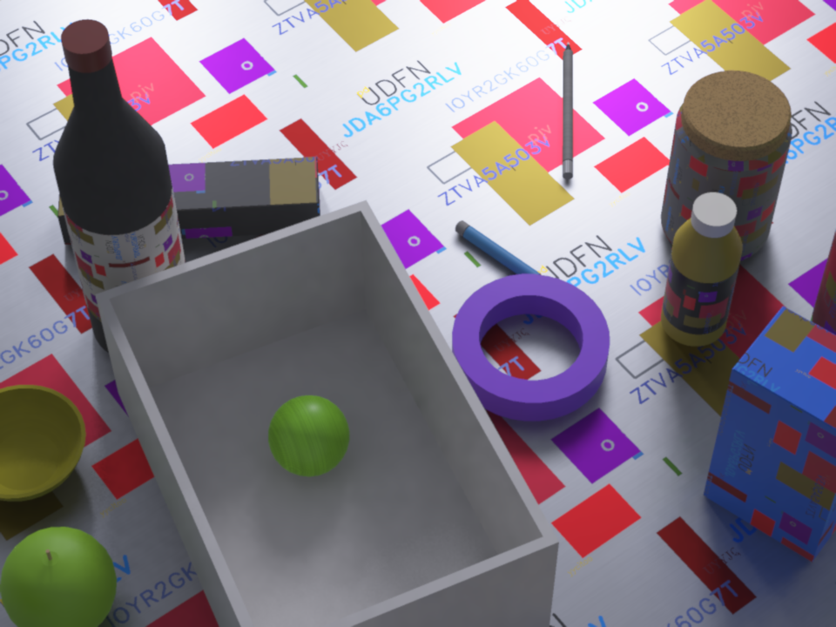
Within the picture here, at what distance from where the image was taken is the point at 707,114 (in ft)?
4.479

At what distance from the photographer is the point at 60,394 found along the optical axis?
1350 millimetres

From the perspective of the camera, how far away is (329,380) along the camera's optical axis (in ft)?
4.561

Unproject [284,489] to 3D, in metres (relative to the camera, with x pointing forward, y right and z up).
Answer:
(1.336, -0.094, -0.124)

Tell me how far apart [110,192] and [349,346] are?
242mm

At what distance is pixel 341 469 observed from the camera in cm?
134.5

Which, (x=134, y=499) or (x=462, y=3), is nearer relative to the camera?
(x=134, y=499)

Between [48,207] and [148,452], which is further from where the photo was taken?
[48,207]

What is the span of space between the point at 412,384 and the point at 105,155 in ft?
0.930

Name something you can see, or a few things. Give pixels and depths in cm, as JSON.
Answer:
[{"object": "ball", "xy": [308, 435], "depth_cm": 130.1}]

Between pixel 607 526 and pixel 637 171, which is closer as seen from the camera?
pixel 607 526

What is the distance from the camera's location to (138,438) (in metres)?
1.359

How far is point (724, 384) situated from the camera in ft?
4.562

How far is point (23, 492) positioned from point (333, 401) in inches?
9.00

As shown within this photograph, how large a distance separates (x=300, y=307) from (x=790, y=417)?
378mm

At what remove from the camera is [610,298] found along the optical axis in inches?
56.56

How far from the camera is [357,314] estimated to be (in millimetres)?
1425

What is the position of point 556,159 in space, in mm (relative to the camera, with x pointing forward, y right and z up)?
(1517, 111, 122)
